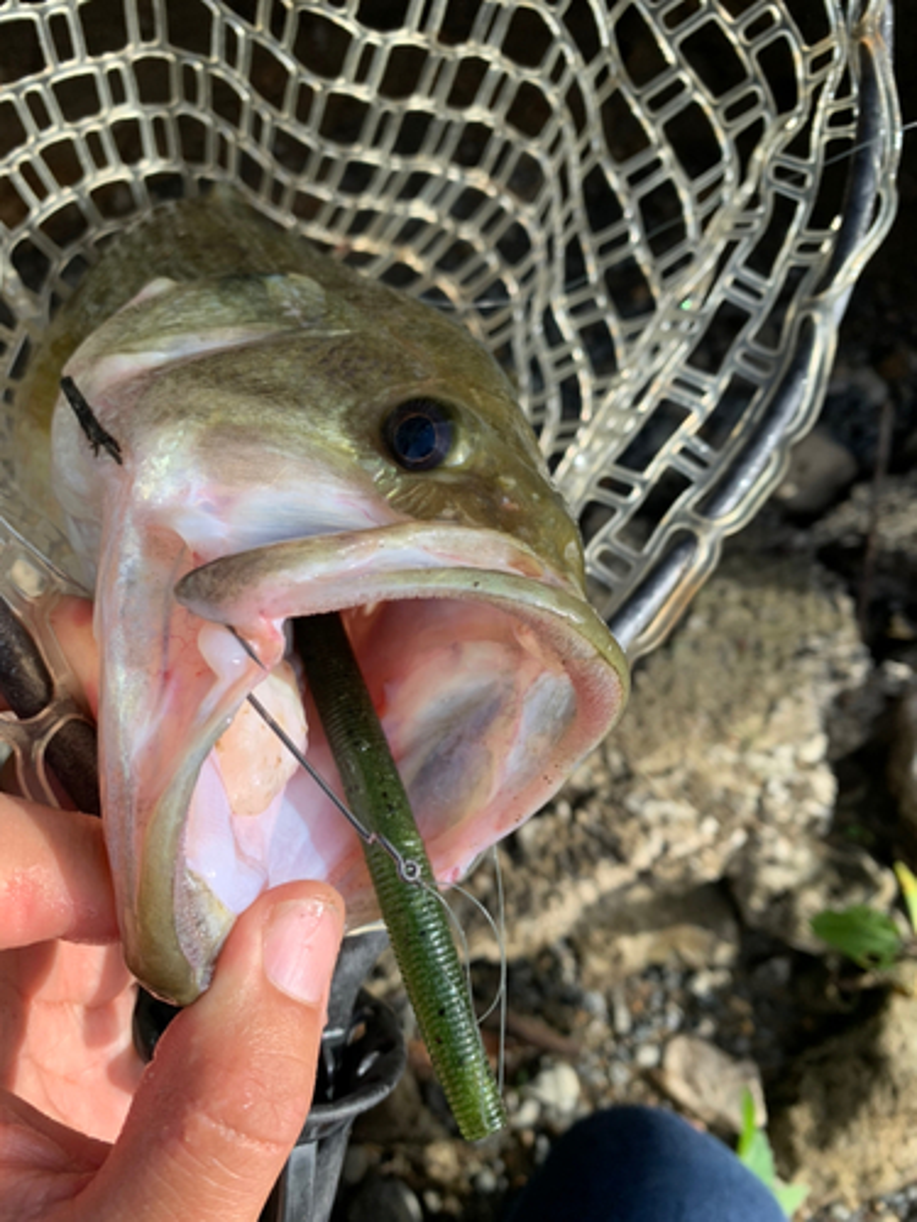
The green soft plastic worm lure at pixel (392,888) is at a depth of 25.0 cm.
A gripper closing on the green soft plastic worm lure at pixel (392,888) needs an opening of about 1.0 cm.
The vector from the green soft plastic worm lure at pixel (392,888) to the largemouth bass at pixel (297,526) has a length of 6.3 cm.
